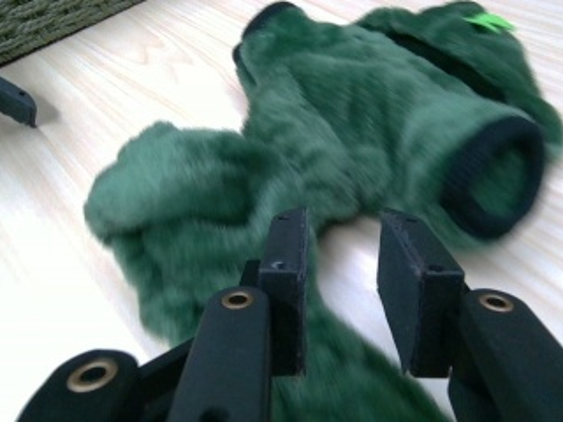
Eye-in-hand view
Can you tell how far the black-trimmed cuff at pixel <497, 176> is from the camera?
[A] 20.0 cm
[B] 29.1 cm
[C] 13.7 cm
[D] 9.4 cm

C

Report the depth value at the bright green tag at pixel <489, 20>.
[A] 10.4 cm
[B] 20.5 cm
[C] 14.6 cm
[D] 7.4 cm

B

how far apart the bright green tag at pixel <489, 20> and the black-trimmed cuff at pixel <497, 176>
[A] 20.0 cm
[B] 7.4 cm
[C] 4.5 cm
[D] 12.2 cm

D

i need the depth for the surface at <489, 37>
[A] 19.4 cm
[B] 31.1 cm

A

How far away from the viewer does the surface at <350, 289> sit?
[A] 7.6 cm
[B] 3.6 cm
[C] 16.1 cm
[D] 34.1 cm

C

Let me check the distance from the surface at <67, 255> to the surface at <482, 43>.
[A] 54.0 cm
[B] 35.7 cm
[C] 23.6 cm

C

